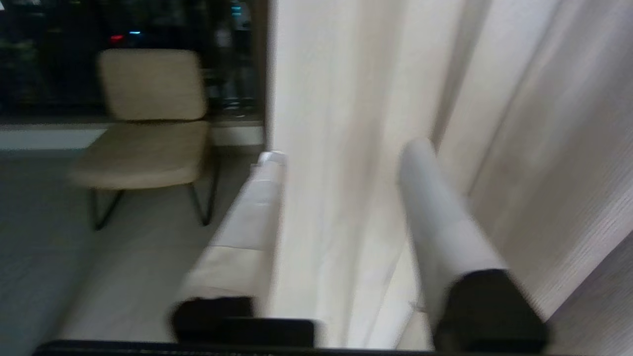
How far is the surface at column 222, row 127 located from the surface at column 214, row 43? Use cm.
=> 53 cm.
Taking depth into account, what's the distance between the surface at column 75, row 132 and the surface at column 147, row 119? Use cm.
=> 61 cm.
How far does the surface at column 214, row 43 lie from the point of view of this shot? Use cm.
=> 190 cm.
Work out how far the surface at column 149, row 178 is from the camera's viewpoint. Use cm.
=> 150 cm.
